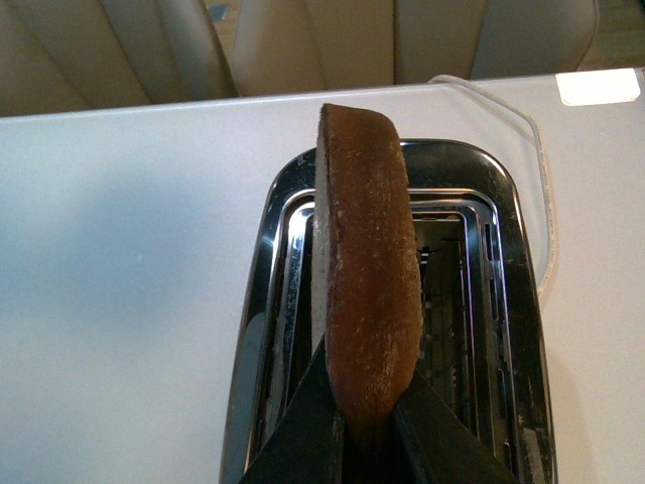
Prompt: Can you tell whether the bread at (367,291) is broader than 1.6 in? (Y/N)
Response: N

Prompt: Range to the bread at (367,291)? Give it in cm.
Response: 7.2 cm

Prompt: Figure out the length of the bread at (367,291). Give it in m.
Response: 0.074 m

